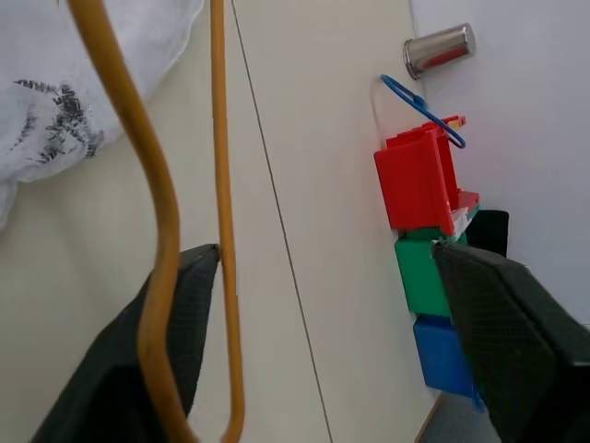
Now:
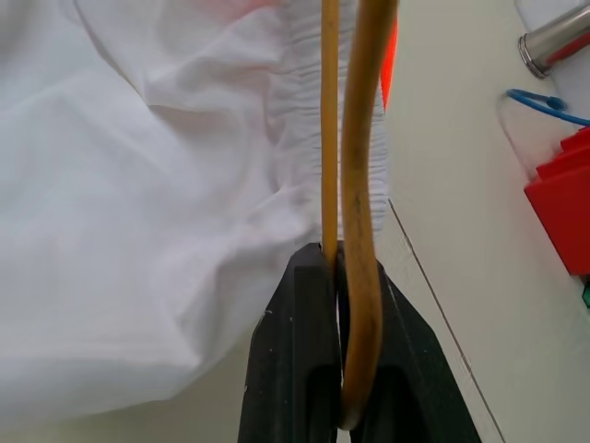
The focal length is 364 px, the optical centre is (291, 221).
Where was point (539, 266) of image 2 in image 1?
[369, 212]
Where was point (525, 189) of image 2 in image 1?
[374, 154]
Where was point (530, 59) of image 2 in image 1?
[409, 61]
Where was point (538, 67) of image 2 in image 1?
[413, 69]
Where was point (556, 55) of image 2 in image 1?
[426, 62]
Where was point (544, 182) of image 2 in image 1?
[388, 149]
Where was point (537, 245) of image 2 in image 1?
[372, 198]
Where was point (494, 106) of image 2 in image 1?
[369, 85]
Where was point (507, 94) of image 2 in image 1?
[382, 79]
